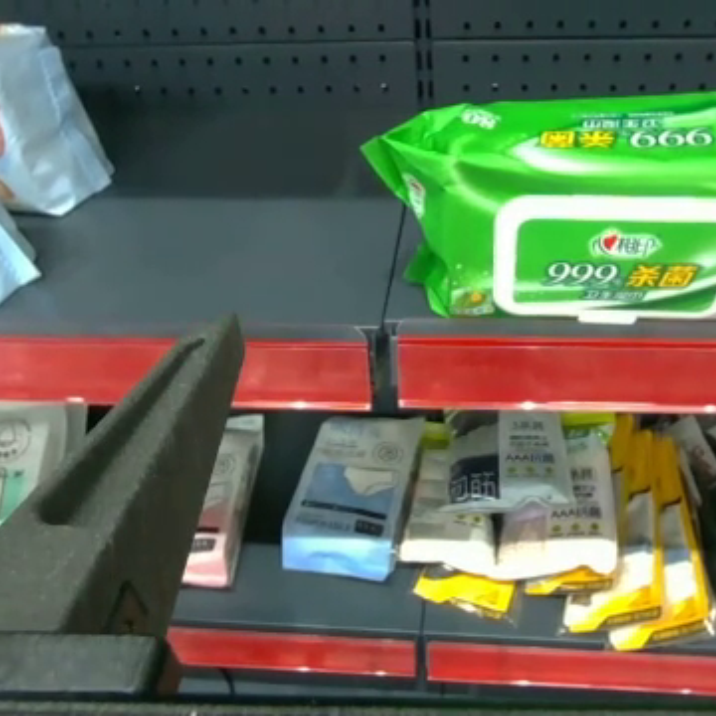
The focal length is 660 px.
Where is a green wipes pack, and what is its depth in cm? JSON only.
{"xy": [615, 209], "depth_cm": 27.7}
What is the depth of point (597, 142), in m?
0.28
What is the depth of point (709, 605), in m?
0.59
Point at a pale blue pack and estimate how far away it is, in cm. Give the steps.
Pixel: (343, 520)
Edges: (298, 482), (403, 504)
Span in pixels = sqrt((403 - 298)^2 + (504 - 482)^2) = 107 px
True span ≈ 11.8 cm
Depth = focal length * true span / span in pixels = 660 * 11.8 / 107 = 72.8 cm
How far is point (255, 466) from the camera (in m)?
0.76
